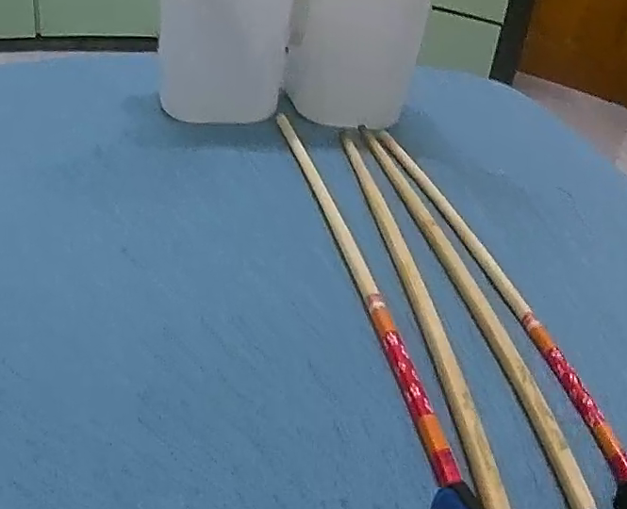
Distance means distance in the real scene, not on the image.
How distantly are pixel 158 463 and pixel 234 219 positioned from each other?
0.119 meters

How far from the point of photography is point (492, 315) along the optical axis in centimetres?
21.3

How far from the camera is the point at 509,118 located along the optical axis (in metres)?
0.413

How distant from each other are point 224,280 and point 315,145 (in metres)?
0.123

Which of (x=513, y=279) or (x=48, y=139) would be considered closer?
(x=513, y=279)

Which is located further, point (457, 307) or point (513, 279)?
point (513, 279)

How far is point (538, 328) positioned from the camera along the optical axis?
0.214 meters

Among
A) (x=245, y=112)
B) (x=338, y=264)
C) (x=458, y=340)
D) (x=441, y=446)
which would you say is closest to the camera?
(x=441, y=446)

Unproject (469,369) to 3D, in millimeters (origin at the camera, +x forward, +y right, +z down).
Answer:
(195, 55, 38)

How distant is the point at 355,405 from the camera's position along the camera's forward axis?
0.174 m

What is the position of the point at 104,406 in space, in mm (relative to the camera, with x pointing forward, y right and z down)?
(157, -60, 44)

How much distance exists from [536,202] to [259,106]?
0.161 m

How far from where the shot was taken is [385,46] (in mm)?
304

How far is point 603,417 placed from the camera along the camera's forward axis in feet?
0.600

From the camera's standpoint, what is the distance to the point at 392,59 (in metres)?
0.311

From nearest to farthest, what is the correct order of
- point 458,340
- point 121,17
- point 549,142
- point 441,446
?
point 441,446
point 458,340
point 549,142
point 121,17

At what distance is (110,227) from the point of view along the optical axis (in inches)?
8.83

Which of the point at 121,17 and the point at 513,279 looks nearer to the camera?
the point at 513,279

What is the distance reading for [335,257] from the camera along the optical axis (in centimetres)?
23.1

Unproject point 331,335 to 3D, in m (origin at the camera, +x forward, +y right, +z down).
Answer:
(0.196, 0.006, 0.027)

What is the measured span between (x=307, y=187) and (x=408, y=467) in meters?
0.148

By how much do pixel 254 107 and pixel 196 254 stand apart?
12.4cm

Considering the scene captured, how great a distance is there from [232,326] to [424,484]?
0.268 feet
